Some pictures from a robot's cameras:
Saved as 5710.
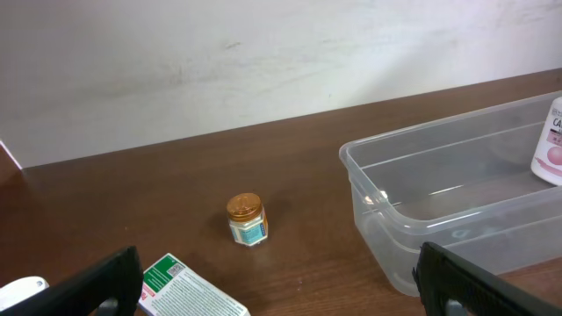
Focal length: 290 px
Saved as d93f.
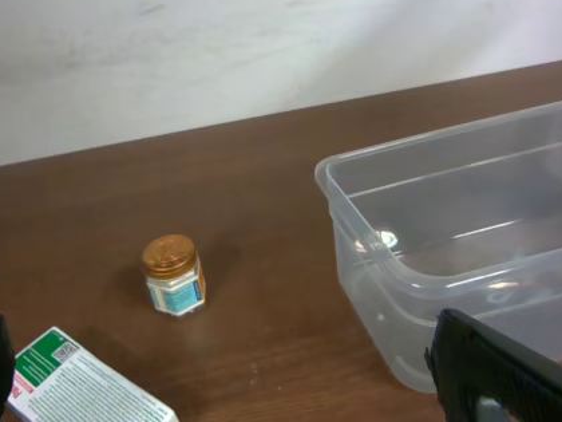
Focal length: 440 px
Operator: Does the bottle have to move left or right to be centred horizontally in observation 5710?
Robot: left
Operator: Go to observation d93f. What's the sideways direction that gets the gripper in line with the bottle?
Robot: left
